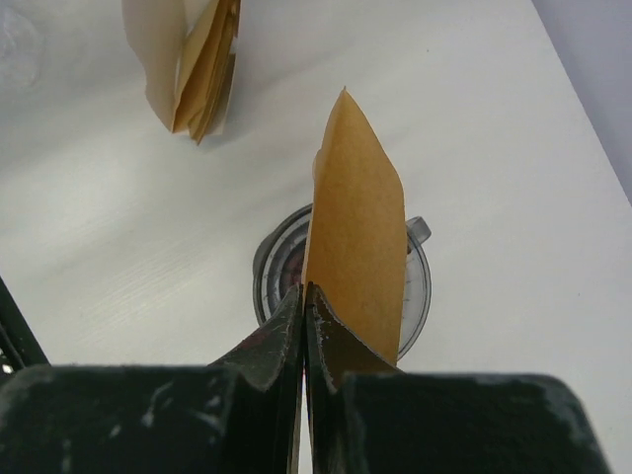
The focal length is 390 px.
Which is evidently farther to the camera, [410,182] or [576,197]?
[576,197]

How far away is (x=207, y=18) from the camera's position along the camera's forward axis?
33.1 cm

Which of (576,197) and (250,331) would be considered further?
(576,197)

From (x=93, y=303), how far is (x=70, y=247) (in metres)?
0.061

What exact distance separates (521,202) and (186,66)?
41.5 cm

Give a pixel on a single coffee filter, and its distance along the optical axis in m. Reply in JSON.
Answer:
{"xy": [357, 217], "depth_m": 0.161}

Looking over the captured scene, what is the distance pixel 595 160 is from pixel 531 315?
0.747 feet

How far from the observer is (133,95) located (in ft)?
1.319

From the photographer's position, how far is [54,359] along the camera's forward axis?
37.6cm

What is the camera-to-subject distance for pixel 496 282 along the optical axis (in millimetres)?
472

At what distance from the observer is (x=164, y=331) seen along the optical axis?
396mm

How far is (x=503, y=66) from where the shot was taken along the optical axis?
489 mm

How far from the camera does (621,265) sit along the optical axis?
1.669 feet

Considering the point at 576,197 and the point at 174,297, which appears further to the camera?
the point at 576,197

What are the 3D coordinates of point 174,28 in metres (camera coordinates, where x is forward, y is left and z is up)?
(0.409, 0.151, 0.227)

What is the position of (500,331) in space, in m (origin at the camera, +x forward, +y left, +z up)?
(0.469, -0.225, -0.111)

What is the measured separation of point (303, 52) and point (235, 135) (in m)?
0.126

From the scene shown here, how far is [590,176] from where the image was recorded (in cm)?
50.6

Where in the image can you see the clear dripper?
(416,285)
